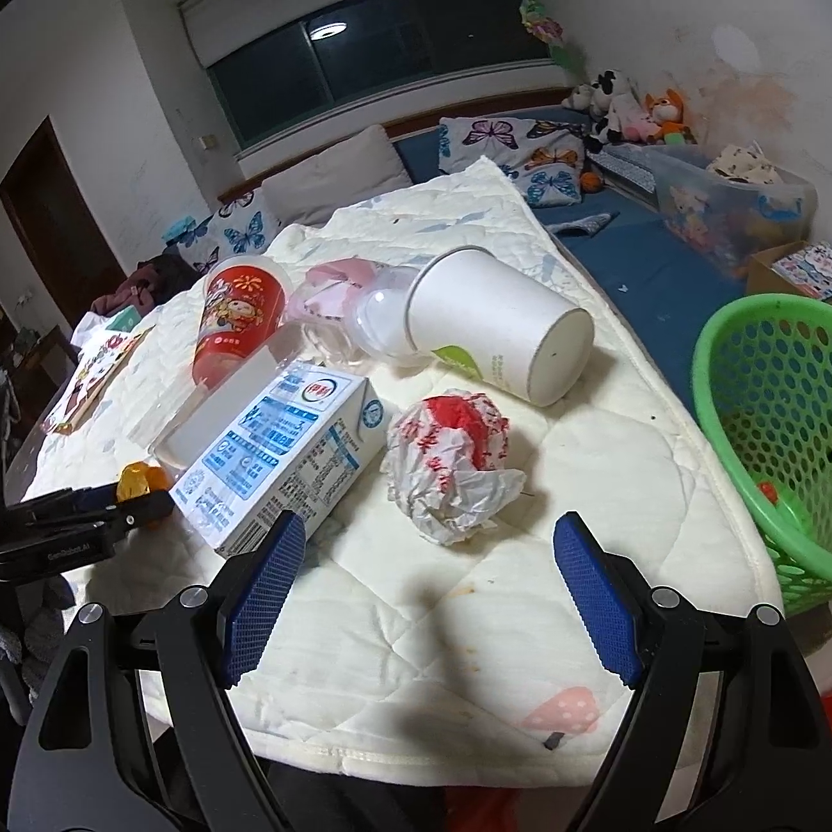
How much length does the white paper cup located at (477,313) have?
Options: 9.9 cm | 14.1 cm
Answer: 9.9 cm
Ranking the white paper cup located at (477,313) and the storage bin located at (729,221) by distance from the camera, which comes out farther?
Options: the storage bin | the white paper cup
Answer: the storage bin
